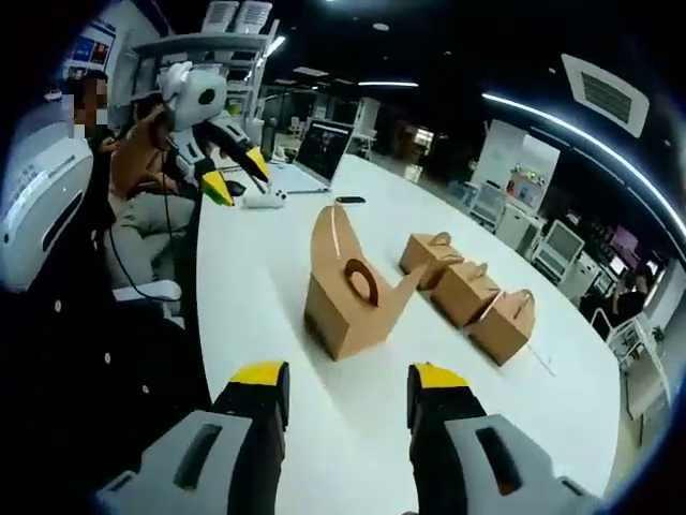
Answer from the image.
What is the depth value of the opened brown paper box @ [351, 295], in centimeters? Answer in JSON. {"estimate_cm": 27.6}
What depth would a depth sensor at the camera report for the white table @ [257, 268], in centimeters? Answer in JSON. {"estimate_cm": 39.5}
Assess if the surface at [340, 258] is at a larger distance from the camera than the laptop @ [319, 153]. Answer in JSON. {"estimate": false}
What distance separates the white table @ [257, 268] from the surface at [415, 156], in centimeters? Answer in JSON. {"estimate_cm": 557.7}
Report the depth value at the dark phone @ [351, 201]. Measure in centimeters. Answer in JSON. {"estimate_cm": 76.0}
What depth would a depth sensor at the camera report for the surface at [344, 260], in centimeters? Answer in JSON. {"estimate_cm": 31.9}
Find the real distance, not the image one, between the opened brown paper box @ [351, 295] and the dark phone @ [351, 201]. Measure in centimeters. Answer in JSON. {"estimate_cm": 54.1}
